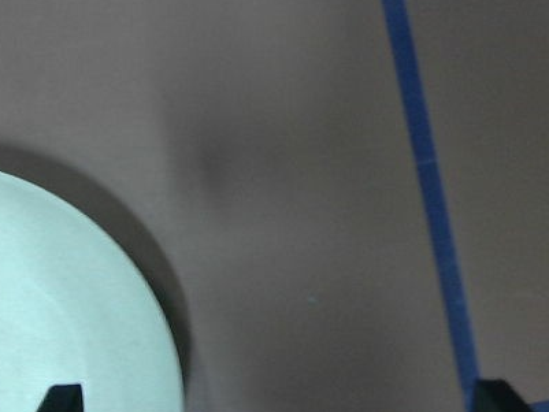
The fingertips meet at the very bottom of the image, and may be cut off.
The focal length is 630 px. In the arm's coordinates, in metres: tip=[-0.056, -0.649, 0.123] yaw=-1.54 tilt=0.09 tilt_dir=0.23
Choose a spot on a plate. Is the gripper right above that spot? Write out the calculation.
Plate: at (36, 304)
Where the gripper would land: (259, 291)
Error right in the picture ≈ -0.099 m
Error up in the picture ≈ -0.004 m
Picture right, in the arm's axes = (cos(yaw), sin(yaw)) = (cos(-1.54), sin(-1.54)) = (0.031, -1.000)
Picture up, in the arm's axes = (-sin(yaw), cos(yaw)) = (1.000, 0.031)
Move = error right × picture right + error up × picture up = -0.099 × (0.031, -1.000) + (-0.004) × (1.000, 0.031) = (-0.007, 0.099) m
Target = tip + move = (-0.056, -0.649) + (-0.007, 0.099) = (-0.063, -0.550) m
Distance to move = √((-0.007)² + 0.099²) = 0.099 m
Lined up (within 0.02 m)? 0.099 ≥ 0.02, so no
